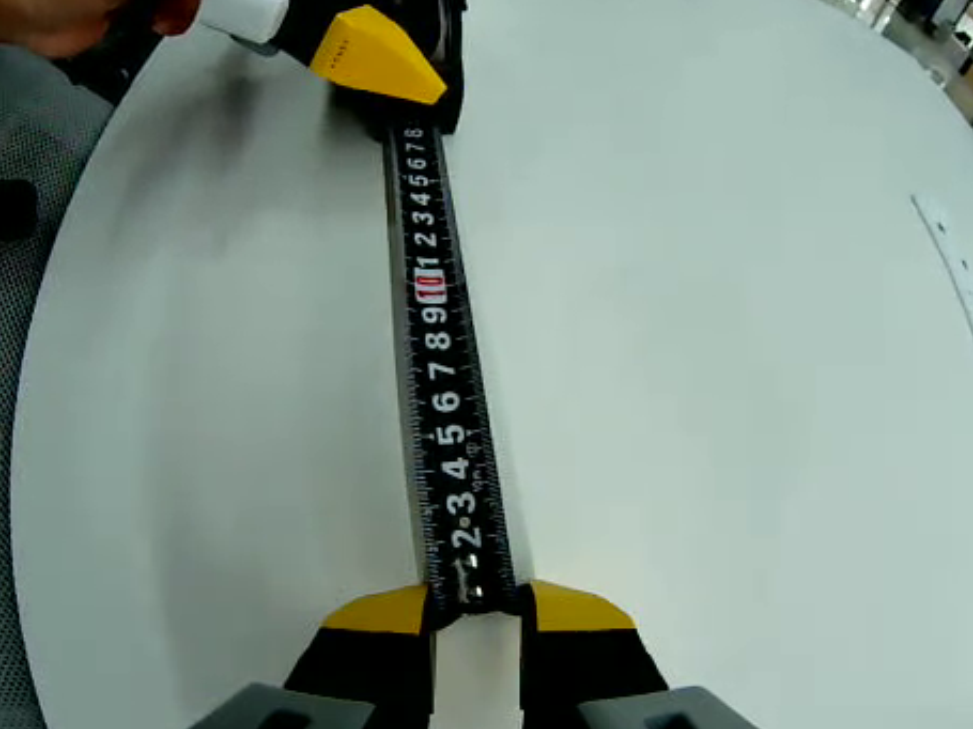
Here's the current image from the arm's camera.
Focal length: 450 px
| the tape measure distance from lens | 12 centimeters. |
